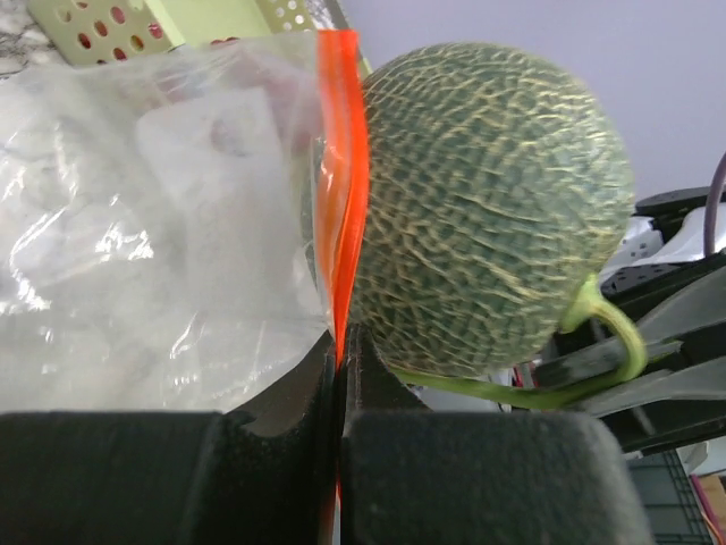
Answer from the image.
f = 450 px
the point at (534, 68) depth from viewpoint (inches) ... 5
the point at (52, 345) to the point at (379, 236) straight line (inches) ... 7
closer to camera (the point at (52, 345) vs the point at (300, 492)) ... point at (300, 492)
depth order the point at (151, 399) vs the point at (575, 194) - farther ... point at (151, 399)
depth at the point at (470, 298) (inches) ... 5
